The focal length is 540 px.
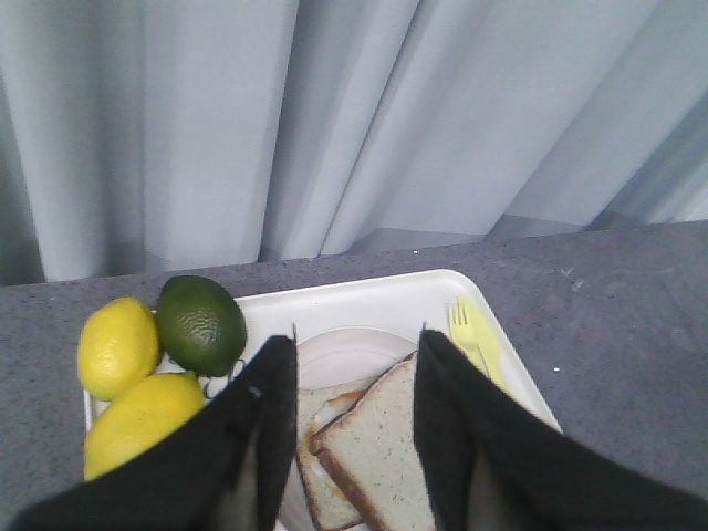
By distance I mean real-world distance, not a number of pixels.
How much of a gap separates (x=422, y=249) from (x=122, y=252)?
12.27 inches

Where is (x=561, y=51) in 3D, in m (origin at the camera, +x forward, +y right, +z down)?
(0.477, 0.180, -0.165)

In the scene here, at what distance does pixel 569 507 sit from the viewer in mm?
59

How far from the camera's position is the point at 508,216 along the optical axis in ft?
2.251

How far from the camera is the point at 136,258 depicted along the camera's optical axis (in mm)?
519

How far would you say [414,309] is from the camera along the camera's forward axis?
0.550 meters

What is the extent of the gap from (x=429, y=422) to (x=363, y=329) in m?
0.417

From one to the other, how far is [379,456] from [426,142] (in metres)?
0.304

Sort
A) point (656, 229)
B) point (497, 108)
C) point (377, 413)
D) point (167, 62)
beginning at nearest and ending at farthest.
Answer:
1. point (167, 62)
2. point (377, 413)
3. point (497, 108)
4. point (656, 229)

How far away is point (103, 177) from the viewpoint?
0.436 meters

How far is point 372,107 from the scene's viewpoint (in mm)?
424

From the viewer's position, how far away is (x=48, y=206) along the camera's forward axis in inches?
15.94

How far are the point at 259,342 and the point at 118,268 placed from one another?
0.502 feet

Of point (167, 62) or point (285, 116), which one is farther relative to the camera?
point (285, 116)

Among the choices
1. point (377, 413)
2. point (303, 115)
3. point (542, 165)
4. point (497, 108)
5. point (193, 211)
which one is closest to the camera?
point (377, 413)

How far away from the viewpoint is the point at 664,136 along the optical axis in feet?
2.047

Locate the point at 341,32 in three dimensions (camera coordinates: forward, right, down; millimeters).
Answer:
(378, -9, -145)

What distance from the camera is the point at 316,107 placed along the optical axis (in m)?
0.426

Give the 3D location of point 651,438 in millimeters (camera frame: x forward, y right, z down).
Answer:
(527, 285, 190)

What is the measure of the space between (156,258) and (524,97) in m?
0.383

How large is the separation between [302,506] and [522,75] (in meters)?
0.404

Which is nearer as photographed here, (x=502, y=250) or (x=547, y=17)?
(x=547, y=17)
